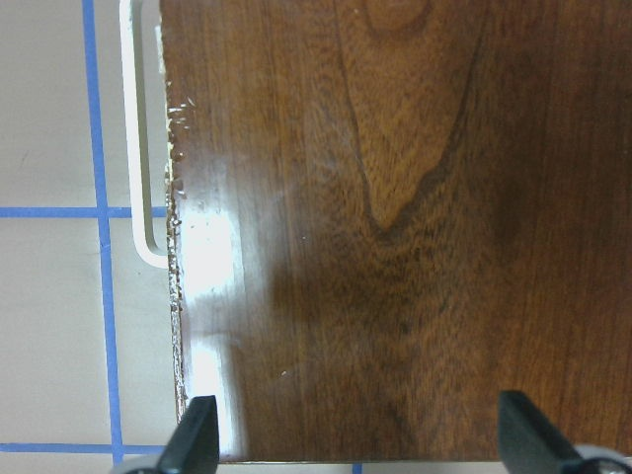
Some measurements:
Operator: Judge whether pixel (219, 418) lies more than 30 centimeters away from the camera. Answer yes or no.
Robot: no
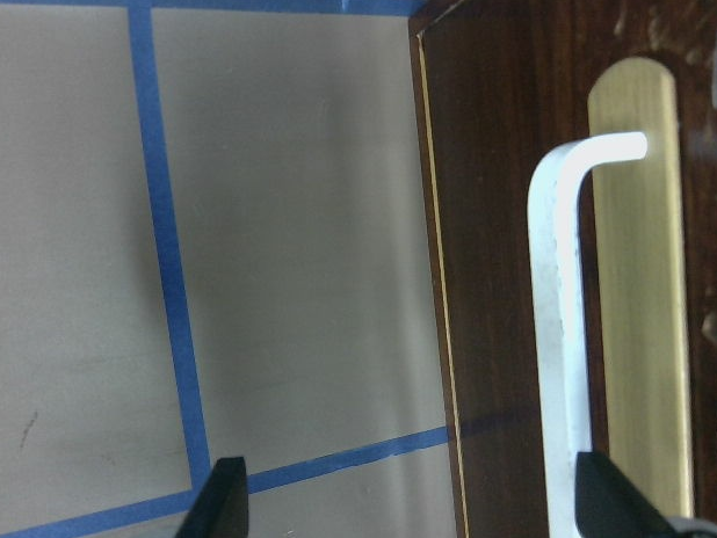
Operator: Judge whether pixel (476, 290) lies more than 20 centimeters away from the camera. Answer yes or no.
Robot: yes
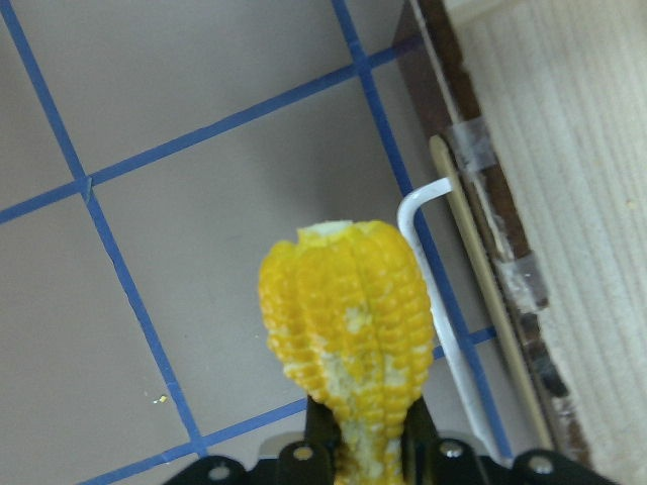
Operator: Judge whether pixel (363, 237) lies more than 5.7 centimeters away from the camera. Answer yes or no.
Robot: yes
